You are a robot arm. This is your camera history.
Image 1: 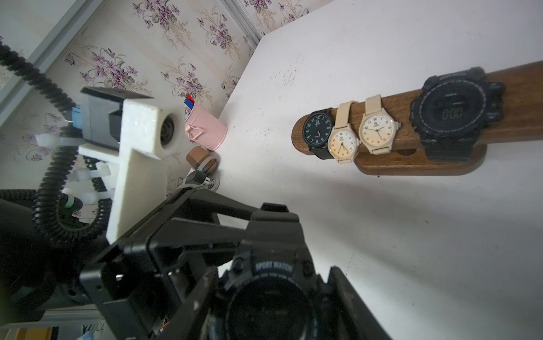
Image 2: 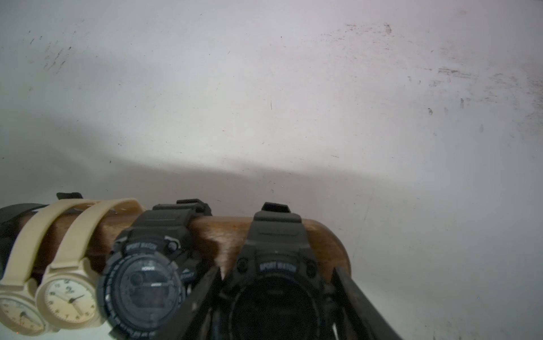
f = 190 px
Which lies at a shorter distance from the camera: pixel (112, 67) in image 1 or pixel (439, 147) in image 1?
pixel (439, 147) in image 1
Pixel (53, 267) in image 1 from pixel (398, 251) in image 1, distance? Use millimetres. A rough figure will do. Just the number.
298
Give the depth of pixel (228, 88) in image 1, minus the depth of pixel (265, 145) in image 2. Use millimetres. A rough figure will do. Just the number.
533
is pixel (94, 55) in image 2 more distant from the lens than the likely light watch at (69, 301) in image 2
Yes.
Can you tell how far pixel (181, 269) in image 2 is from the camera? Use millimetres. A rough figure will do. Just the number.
92
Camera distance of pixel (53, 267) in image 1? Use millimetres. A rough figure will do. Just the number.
130
